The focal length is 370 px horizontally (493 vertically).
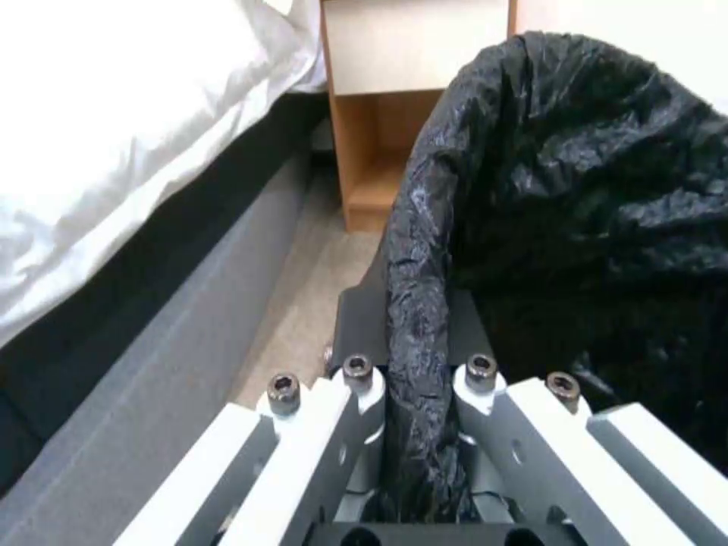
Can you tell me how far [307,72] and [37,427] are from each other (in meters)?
0.594

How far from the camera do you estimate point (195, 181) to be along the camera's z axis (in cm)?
57.1

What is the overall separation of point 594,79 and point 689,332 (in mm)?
108

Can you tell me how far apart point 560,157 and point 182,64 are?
1.563 feet

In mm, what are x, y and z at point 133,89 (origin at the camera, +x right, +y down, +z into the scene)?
(-261, -157, 416)

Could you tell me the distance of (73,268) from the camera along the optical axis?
38.0 cm

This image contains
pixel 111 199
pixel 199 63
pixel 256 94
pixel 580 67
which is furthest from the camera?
pixel 256 94

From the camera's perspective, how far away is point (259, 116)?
0.627 meters

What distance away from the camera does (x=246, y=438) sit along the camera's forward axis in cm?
7.9

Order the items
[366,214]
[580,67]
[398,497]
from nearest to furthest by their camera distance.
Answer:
[398,497] < [580,67] < [366,214]

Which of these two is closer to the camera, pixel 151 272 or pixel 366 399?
pixel 366 399

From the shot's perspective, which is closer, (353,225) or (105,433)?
(105,433)

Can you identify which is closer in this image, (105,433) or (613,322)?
(613,322)

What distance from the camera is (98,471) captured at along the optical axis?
438 mm

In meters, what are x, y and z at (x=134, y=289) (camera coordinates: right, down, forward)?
(-0.307, 0.014, 0.491)

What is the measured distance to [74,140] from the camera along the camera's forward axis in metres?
0.362

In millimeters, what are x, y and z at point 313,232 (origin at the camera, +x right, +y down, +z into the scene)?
(-141, -89, 1018)

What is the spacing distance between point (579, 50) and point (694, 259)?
0.302 feet

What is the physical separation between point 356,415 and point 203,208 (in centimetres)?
58.7

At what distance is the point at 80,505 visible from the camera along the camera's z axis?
0.419m

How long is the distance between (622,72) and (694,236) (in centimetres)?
6.8

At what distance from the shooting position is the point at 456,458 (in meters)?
0.090

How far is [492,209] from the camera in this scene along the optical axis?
0.534 feet
